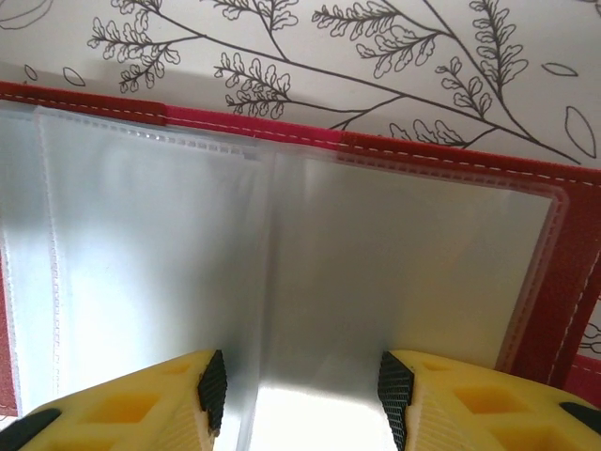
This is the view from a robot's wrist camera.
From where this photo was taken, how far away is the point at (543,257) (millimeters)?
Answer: 79mm
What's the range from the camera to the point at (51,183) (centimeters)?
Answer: 9.7cm
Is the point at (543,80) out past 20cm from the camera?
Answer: no
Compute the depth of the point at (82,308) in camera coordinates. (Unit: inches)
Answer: 4.1in
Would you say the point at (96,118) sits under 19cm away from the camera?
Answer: yes
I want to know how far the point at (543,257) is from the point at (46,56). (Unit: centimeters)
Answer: 13.0cm
